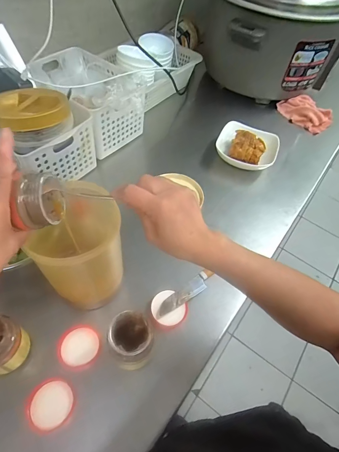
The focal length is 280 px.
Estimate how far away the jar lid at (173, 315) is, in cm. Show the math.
Endpoints: (154, 296), (180, 322)
Real size ≈ 6.3 cm
Size in the image = √((180 − 154)² + (322 − 296)²) = 37 px
Depth = focal length × real size / size in the image = 280 × 6.3 / 37 = 47.7 cm
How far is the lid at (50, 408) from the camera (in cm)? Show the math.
Endpoints: (50, 379), (50, 431)
Real size ≈ 7.5 cm
Size in the image = 431 − 379 = 52 px
Depth = focal length × real size / size in the image = 280 × 7.5 / 52 = 40.4 cm
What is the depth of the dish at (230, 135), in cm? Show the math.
Endpoints: (217, 138), (276, 158)
Real size ≈ 16.0 cm
Size in the image = √((276 − 217)² + (158 − 138)²) = 62 px
Depth = focal length × real size / size in the image = 280 × 16.0 / 62 = 72.3 cm
